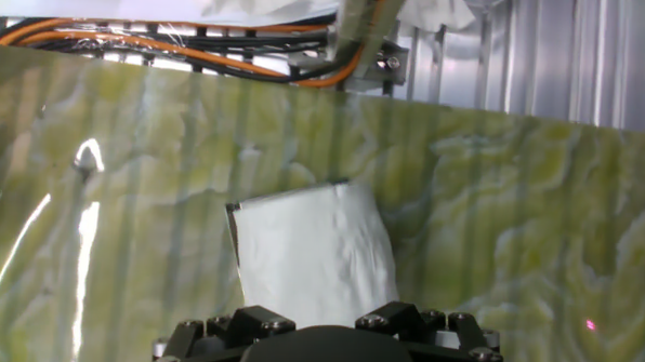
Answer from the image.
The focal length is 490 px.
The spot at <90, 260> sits 40 cm from the camera.
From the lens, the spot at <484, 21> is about 42 cm away.
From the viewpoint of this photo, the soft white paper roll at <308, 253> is 29 cm away.
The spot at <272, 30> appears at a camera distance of 41 cm.
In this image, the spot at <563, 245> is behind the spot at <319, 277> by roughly 12 cm.
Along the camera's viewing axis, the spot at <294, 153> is 40 cm out.
